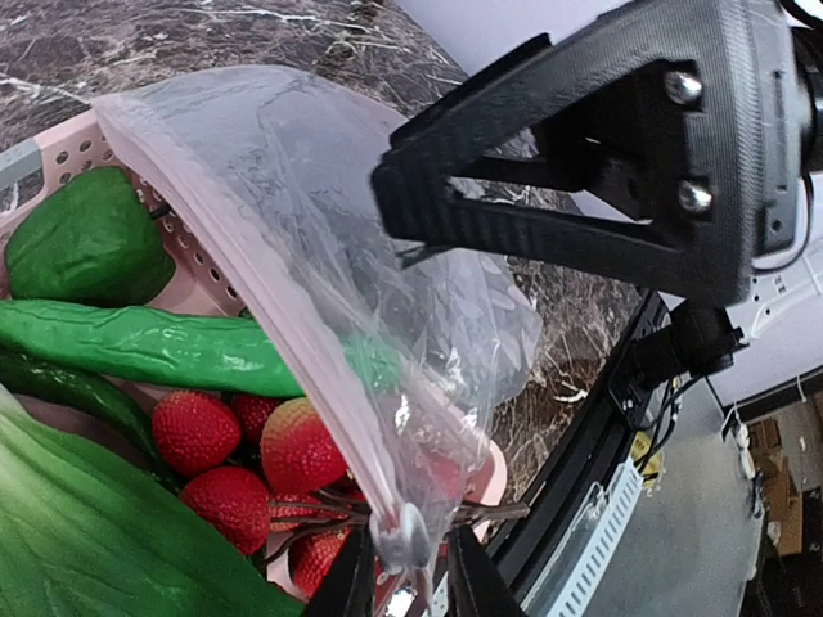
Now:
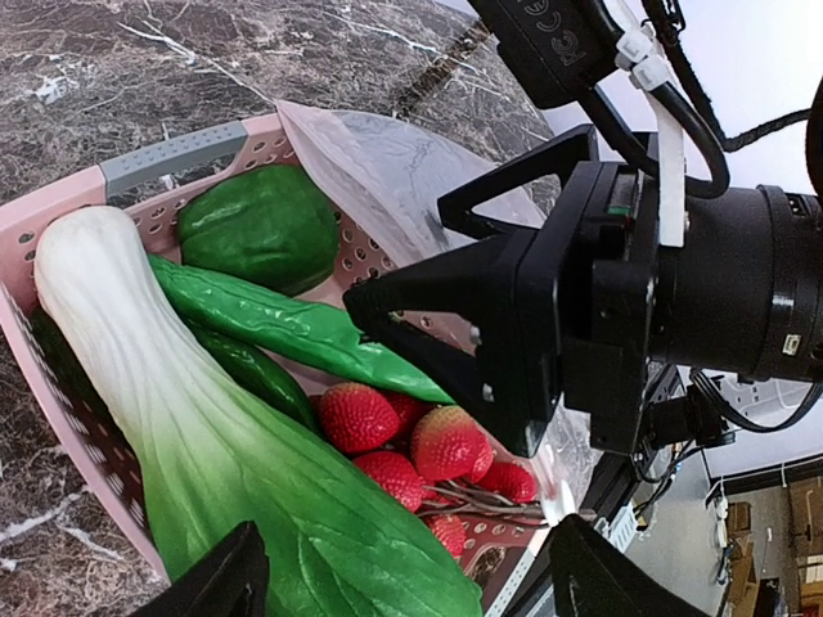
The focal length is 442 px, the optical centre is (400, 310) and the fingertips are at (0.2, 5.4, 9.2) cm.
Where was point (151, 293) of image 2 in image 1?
out of view
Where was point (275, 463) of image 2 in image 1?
[32, 498]
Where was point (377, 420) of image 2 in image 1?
[204, 432]
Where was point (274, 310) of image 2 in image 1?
[84, 326]
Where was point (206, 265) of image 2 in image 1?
[29, 294]
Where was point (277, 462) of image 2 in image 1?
[32, 496]
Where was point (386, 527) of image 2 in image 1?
[158, 570]
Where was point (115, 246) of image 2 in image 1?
out of view
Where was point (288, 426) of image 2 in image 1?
[59, 453]
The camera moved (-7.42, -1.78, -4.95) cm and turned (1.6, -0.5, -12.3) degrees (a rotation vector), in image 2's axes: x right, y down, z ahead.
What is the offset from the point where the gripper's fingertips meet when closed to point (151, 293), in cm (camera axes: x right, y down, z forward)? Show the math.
In image 1: out of view, so can't triangulate
Depth ~ 15.3 cm
Right of the camera ~ -9.7 cm
Down from the camera ~ -0.6 cm
From the fingertips = (right, down, depth) - fingertips = (-9.7, -0.6, 15.3) - (0.2, 5.4, 9.2) = (-9.9, -6.0, 6.1) cm
Between the fingers? no
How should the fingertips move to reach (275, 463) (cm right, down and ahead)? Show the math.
In image 1: (32, 498)
Lens distortion: too large to triangulate
Depth ~ 13.6 cm
Right of the camera ~ -4.1 cm
Down from the camera ~ 5.1 cm
From the fingertips = (right, down, depth) - fingertips = (-4.1, 5.1, 13.6) - (0.2, 5.4, 9.2) = (-4.3, -0.3, 4.4) cm
Between the fingers? no
